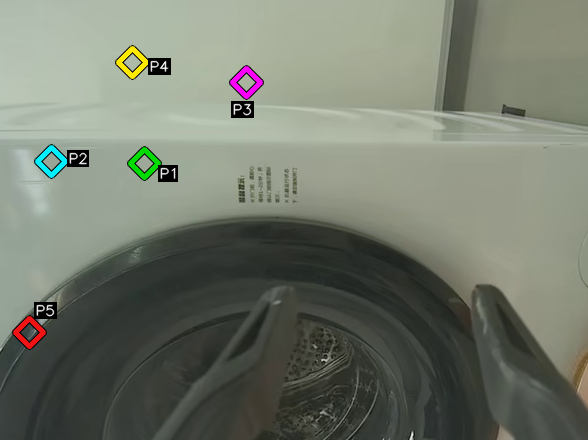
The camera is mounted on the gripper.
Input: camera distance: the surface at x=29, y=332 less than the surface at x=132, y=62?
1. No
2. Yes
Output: 2
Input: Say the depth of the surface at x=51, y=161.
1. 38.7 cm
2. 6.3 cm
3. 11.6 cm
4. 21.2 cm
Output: 1
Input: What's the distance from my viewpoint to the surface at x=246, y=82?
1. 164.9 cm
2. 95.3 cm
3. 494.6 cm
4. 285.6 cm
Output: 2
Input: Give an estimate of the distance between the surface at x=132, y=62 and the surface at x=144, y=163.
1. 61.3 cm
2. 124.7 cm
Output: 1
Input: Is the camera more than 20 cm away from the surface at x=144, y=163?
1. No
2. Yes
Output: 2
